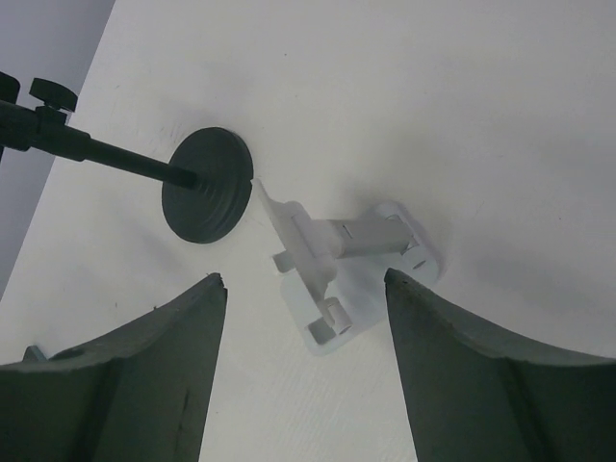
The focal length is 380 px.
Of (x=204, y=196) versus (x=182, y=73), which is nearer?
(x=204, y=196)

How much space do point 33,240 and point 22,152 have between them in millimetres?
146

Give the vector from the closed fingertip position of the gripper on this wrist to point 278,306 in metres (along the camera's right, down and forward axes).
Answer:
(-0.023, 0.039, 0.151)

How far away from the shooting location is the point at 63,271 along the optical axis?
1.669 feet

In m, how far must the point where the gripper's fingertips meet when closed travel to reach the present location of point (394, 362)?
0.126

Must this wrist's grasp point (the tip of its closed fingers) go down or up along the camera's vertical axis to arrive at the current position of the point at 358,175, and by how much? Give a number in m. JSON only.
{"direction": "up", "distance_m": 0.062}

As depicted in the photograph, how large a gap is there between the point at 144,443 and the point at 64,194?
0.576 m

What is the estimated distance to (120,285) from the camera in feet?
1.399

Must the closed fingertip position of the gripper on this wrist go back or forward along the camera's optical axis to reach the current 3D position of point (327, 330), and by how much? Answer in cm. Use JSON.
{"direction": "forward", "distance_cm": 7.5}

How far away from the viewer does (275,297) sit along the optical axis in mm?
303

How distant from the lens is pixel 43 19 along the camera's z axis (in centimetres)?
54.5

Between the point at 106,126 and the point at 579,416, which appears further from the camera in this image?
the point at 106,126

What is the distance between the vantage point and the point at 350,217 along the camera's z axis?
10.84 inches

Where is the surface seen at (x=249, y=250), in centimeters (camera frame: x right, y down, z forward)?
(-5.1, 1.3, 32.5)

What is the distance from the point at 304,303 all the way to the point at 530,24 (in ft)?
0.763

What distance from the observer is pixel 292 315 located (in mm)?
286

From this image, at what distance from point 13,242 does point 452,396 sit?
0.787 meters

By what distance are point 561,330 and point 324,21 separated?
0.942ft

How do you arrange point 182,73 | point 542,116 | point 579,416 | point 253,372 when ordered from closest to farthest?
1. point 579,416
2. point 542,116
3. point 253,372
4. point 182,73

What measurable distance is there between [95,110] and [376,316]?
50.0cm

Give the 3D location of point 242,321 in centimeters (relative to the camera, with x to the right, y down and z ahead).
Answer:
(-5.7, 7.3, 31.8)

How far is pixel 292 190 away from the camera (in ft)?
1.014

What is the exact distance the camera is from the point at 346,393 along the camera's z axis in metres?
0.256

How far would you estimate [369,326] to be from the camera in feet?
0.829

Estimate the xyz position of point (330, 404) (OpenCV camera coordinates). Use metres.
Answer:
(0.015, 0.118, 0.262)

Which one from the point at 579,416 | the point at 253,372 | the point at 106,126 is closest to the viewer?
the point at 579,416

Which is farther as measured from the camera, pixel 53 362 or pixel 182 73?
pixel 182 73
